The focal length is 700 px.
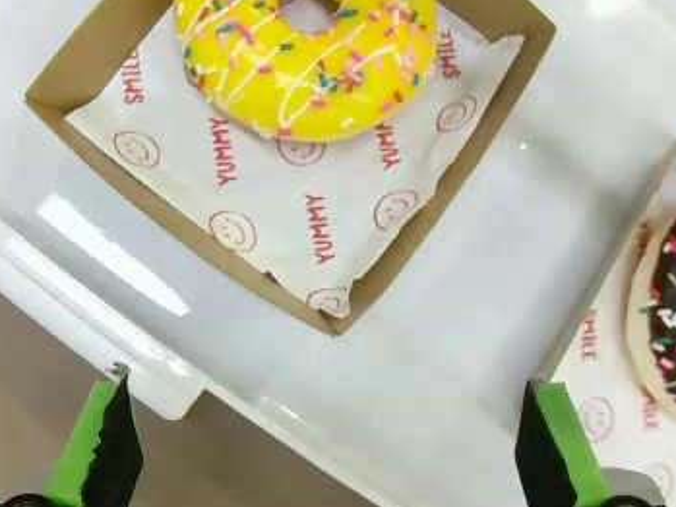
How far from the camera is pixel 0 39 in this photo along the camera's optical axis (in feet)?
0.752

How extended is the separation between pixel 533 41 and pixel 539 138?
0.137 ft

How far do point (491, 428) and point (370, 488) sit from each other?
0.053 meters

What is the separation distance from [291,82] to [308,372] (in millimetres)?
98

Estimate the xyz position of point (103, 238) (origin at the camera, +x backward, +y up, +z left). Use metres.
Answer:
(-0.231, 0.004, 0.080)

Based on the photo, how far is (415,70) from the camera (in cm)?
23.3

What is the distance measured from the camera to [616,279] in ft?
0.866

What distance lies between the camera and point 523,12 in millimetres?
246

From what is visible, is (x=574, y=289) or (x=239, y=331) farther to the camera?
(x=574, y=289)

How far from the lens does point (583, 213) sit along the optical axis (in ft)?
0.888

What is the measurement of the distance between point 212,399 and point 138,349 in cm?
3.9

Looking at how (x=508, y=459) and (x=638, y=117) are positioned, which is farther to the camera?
(x=638, y=117)

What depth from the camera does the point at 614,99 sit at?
10.98 inches

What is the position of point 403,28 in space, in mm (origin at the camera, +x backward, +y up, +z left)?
(-230, 76, -23)

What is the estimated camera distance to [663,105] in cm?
28.3

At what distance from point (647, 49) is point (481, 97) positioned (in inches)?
3.87

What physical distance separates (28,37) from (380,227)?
146 millimetres

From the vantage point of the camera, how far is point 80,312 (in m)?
0.216

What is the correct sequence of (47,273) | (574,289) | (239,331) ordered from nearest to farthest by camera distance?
(47,273) < (239,331) < (574,289)

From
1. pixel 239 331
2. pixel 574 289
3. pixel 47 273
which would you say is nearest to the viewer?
pixel 47 273

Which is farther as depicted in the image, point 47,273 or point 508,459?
point 508,459

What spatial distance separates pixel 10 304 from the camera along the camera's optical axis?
0.771ft

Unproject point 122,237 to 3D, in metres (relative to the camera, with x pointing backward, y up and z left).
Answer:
(-0.233, 0.005, 0.073)
